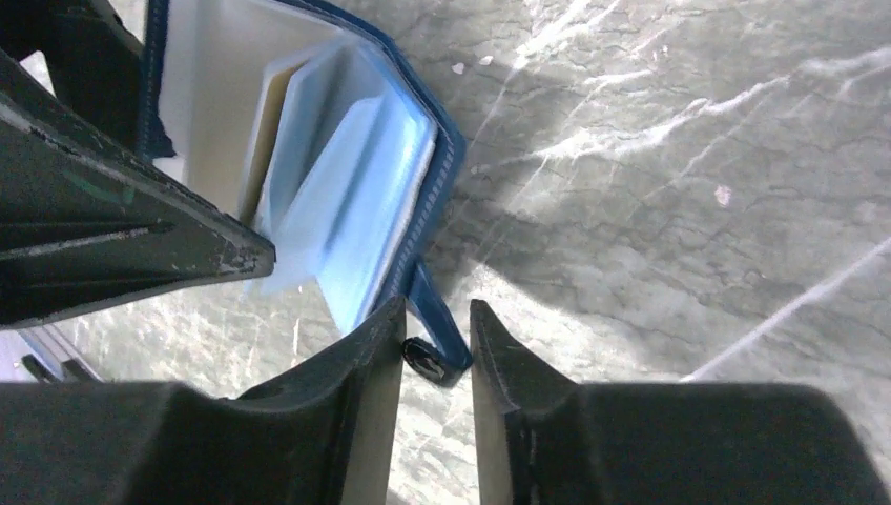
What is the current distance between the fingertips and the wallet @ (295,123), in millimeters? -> I estimate 77 mm.
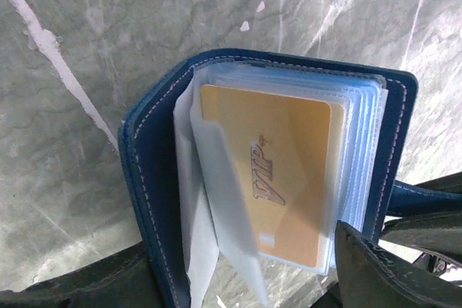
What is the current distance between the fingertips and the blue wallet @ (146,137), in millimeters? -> I estimate 71 mm.
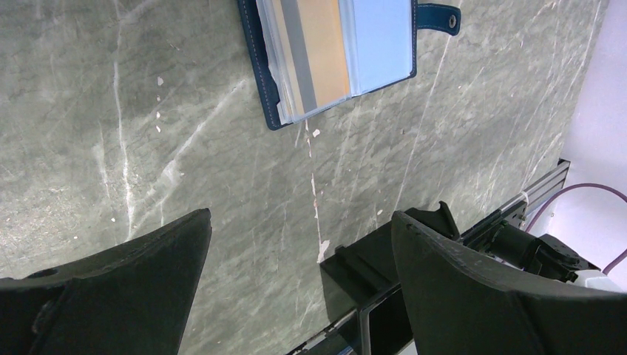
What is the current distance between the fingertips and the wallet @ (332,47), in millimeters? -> I estimate 150 mm.
